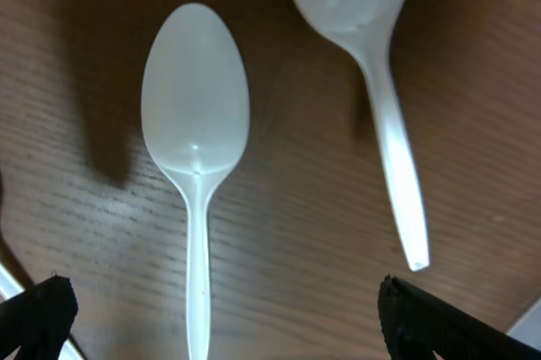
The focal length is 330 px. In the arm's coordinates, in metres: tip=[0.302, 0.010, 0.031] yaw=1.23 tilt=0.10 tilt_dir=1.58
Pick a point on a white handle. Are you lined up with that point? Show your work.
White handle: at (402, 182)
Spot straight below the gripper: (210, 217)
Offset right in the image ≈ 0.080 m
Offset up in the image ≈ 0.014 m
Image right, in the arm's axes = (cos(yaw), sin(yaw)) = (cos(1.23), sin(1.23)) = (0.334, 0.942)
Image up, in the arm's axes = (-sin(yaw), cos(yaw)) = (-0.942, 0.334)
Move = offset right × image right + offset up × image up = 0.080 × (0.334, 0.942) + 0.014 × (-0.942, 0.334) = (0.014, 0.080) m
Target = tip + move = (0.302, 0.010) + (0.014, 0.080) = (0.316, 0.090) m
Distance to move = √(0.014² + 0.080²) = 0.081 m
Lined up (within 0.02 m)? 0.081 ≥ 0.02, so no
